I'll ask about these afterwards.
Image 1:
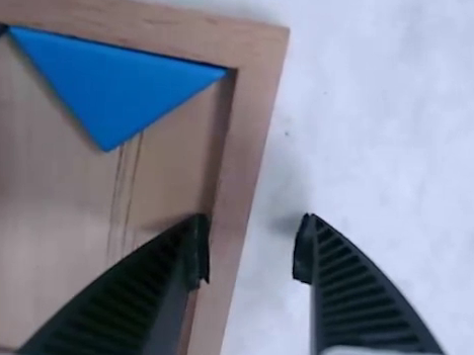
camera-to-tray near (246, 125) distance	10.6 cm
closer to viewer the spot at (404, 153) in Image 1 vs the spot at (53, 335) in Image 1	the spot at (53, 335) in Image 1
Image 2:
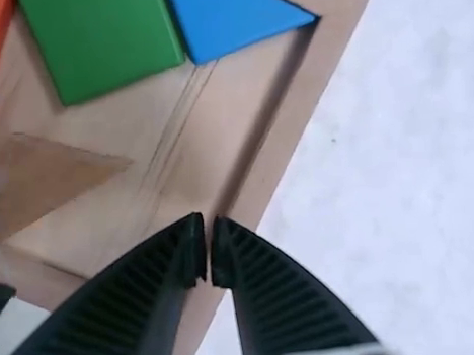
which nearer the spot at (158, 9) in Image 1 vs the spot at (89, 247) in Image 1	the spot at (158, 9) in Image 1
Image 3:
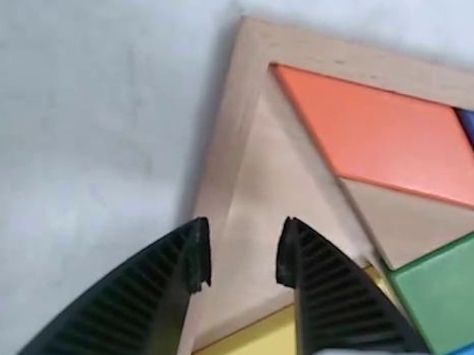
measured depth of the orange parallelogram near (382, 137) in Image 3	12.0 cm
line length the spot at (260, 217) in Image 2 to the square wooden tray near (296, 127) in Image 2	2.9 cm
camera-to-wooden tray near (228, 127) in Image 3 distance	12.3 cm
